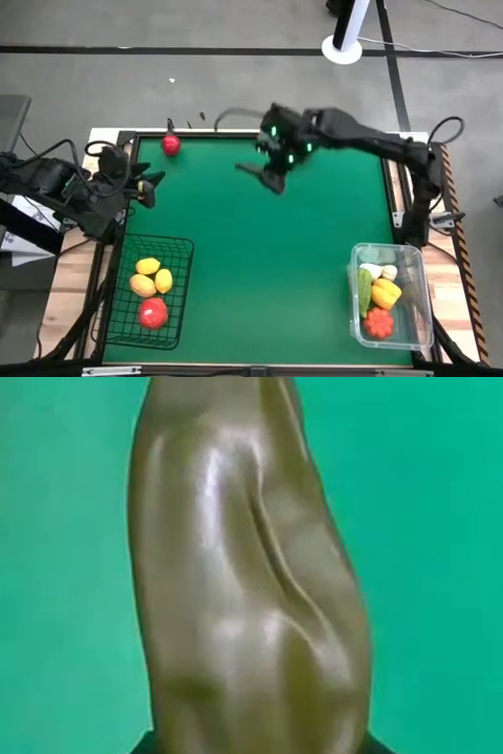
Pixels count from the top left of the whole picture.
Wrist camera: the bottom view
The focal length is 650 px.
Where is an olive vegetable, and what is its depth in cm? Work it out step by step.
Location: (248, 649)
Endpoints: (145, 658), (370, 638)
Size in pixels = √((370 − 145)² + (658 − 638)²) = 226 px
Actual size ≈ 3.1 cm
Depth = focal length × actual size ÷ size in pixels = 650 × 3.1 ÷ 226 = 8.9 cm
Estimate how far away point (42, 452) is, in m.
0.417
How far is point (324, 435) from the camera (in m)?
0.370
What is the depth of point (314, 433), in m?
0.372
